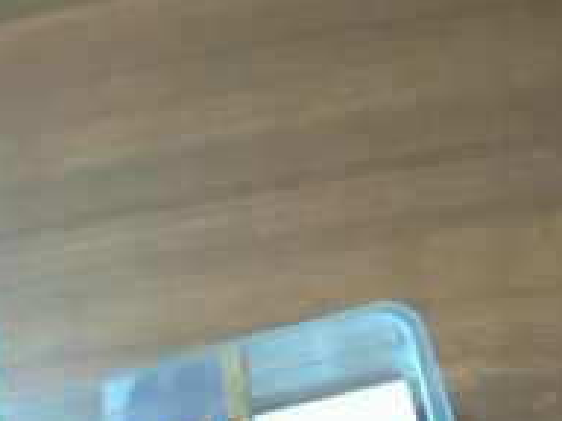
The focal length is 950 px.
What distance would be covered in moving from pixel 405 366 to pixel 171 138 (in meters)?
0.272

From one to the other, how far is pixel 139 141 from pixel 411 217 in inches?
8.42

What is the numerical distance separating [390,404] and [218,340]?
0.136 metres

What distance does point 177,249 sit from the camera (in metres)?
0.617

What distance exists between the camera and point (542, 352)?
1.672 ft

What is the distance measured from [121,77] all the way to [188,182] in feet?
0.422

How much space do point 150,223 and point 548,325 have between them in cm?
26.6

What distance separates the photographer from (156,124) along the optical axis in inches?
27.03

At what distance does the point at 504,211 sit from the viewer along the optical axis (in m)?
0.565

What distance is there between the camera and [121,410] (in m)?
0.510

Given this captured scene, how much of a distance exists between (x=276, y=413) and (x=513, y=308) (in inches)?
5.75

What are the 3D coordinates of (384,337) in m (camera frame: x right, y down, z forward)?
(0.051, 0.061, 0.468)

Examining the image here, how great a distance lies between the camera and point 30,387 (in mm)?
588

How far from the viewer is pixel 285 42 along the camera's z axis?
2.294ft

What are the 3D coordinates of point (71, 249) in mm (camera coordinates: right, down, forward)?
(-137, 25, 642)

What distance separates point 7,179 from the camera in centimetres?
69.5

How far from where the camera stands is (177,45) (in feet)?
2.390

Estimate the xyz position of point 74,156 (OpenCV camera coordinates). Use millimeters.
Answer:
(-147, -40, 690)
